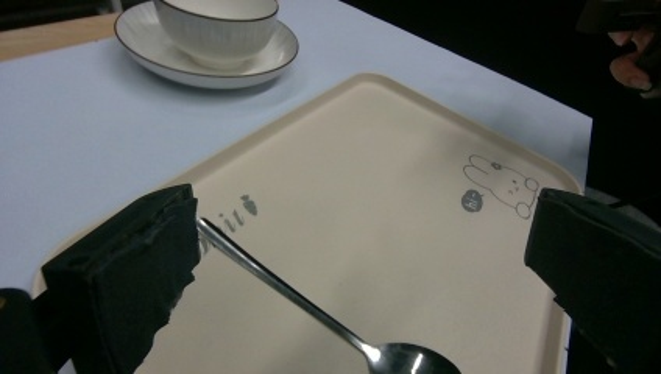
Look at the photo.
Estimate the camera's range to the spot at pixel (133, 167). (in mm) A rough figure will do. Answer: 246mm.
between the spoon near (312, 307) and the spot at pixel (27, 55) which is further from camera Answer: The spot at pixel (27, 55).
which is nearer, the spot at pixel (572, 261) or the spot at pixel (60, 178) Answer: The spot at pixel (572, 261).
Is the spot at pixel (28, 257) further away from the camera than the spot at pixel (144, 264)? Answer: Yep.
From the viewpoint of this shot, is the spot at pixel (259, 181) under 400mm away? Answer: Yep.
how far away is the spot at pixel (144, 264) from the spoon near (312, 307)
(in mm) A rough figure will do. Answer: 143mm.
